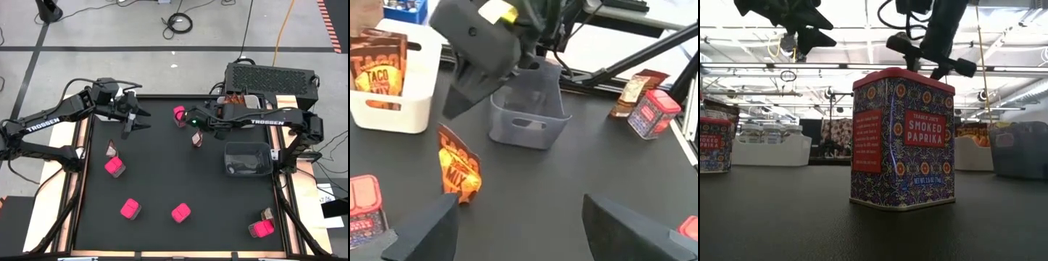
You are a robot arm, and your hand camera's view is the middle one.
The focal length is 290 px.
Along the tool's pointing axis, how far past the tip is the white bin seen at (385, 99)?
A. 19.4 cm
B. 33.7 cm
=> B
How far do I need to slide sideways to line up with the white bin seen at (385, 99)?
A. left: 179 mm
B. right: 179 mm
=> A
